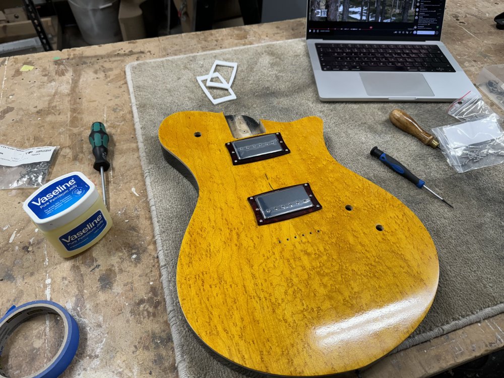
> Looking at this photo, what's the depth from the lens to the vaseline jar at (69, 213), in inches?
About 21.1 inches.
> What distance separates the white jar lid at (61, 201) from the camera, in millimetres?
The depth is 550 millimetres.
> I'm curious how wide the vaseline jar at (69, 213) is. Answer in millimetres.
That'd be about 96 millimetres.
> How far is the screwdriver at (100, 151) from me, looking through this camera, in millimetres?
The screwdriver at (100, 151) sits about 682 millimetres away.
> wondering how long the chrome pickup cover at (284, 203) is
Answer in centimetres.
Maybe 8.1 centimetres.
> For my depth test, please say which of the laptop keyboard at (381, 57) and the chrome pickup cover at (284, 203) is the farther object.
That would be the laptop keyboard.
